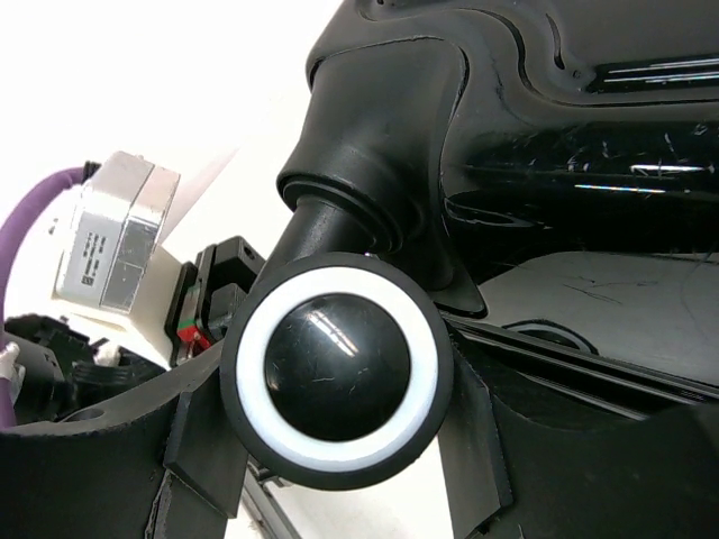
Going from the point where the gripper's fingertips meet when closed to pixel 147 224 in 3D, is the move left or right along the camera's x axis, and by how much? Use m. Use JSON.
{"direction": "left", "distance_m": 0.064}

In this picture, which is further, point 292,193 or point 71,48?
point 71,48

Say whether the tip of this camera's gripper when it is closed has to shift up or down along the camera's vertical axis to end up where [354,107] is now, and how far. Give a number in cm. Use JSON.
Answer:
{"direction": "up", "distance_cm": 6.9}

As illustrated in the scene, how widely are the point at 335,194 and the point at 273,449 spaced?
70 mm

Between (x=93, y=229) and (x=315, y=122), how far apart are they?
0.253 ft

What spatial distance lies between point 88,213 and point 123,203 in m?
0.011

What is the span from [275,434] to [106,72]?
63.0 cm

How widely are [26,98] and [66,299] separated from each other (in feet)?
1.754

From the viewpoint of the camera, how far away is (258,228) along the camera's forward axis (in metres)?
0.537

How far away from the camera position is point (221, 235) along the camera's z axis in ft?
1.885

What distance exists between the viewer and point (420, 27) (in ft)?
0.442

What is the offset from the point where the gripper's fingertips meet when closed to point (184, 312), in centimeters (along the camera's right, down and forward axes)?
(-6.9, -0.3, 3.5)

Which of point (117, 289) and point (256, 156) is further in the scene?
point (256, 156)

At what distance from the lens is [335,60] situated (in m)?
0.141

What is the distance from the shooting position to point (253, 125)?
69.6 centimetres

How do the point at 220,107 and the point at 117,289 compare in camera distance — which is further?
the point at 220,107

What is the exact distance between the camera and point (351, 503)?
306 mm

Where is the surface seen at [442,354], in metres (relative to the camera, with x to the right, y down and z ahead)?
(0.018, 0.018, 0.097)

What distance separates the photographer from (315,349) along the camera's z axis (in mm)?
97

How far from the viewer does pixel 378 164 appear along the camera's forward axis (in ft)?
0.422

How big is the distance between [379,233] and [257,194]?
47.5 centimetres

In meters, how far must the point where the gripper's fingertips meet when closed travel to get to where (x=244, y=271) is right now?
0.082

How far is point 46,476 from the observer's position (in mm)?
68

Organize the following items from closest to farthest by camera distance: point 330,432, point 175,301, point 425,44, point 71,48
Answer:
1. point 330,432
2. point 425,44
3. point 175,301
4. point 71,48

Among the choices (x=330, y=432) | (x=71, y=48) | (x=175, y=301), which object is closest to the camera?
(x=330, y=432)

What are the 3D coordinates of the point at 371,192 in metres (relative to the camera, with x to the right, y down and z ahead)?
(0.003, -0.023, 0.126)

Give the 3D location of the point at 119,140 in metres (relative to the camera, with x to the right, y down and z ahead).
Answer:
(-0.329, -0.180, 0.599)
